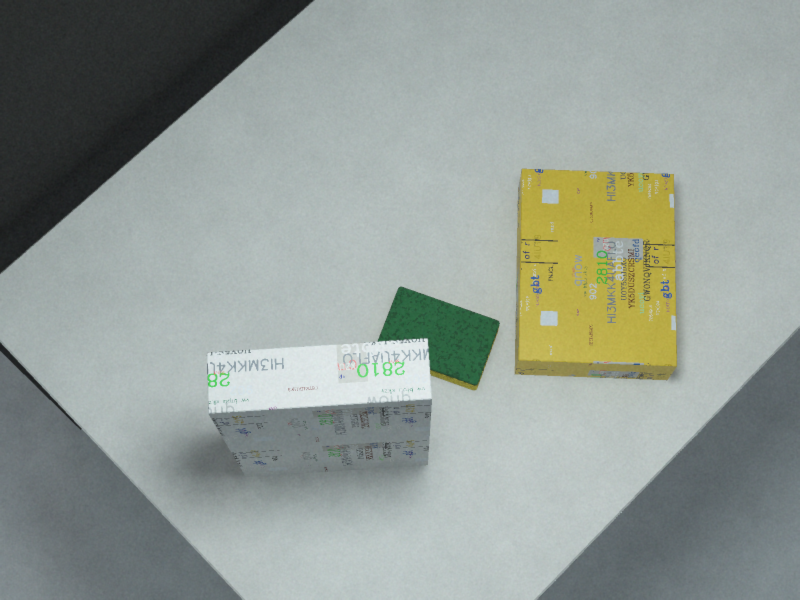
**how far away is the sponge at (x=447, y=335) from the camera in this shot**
1.53 metres

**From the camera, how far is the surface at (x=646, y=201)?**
1.54 metres

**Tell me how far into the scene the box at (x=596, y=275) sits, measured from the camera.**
1.52 metres

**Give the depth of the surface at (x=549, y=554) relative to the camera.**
1.49 metres

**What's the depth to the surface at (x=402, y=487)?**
1.51 metres

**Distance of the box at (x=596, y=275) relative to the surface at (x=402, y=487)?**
0.30 metres

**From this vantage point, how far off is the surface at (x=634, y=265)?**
1.52 metres

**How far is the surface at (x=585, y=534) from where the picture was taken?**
1.50 metres

